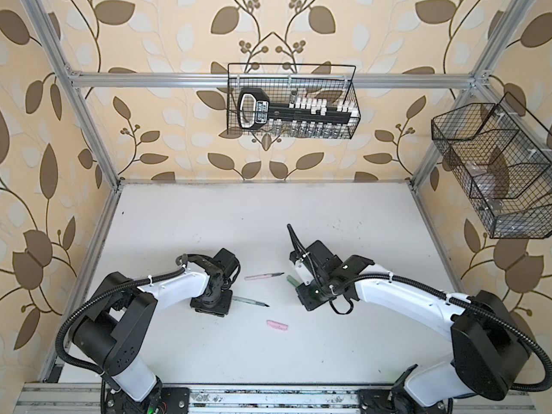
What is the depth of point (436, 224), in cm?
115.2
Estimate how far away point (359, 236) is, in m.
1.074
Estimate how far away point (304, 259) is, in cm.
70.0
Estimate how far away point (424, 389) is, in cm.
60.0
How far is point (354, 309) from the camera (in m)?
0.689
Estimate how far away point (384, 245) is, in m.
1.040
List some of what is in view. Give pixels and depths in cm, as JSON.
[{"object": "pink pen cap", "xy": [269, 323], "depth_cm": 87.7}, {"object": "green pen", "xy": [248, 301], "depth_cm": 91.3}]
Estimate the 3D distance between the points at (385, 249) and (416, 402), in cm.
49.1
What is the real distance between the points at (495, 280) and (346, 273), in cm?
56.1
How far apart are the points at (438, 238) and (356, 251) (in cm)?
34.0
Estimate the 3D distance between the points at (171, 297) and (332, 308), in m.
0.391
